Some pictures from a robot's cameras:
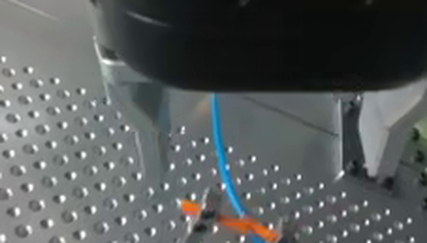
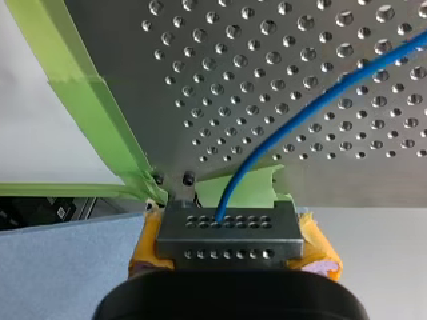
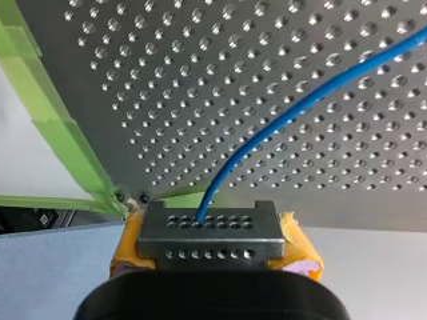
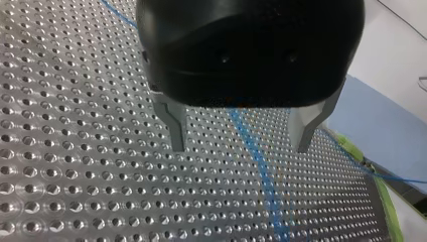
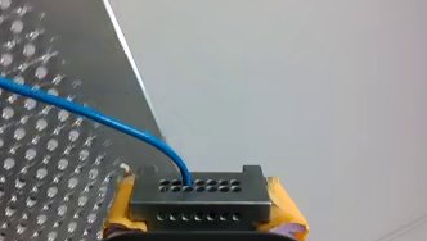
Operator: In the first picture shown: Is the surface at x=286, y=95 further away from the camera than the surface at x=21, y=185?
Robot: yes
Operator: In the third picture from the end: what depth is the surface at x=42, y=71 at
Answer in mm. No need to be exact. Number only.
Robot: 318
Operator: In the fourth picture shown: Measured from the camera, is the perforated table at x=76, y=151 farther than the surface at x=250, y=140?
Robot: no
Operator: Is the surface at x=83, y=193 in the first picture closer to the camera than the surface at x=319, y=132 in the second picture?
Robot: no
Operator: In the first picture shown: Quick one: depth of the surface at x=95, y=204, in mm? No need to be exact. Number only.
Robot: 361
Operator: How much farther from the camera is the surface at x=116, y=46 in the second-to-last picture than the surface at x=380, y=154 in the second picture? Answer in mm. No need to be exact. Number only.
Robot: 116
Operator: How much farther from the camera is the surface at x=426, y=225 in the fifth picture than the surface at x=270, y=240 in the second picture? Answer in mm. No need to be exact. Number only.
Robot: 1189
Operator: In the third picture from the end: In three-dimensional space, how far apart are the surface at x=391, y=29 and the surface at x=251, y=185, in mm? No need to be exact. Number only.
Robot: 183
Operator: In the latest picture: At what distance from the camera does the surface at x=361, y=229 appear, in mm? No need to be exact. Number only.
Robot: 1272
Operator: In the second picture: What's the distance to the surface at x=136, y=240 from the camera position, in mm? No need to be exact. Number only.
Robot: 416
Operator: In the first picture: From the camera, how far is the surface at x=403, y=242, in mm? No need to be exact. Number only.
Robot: 441
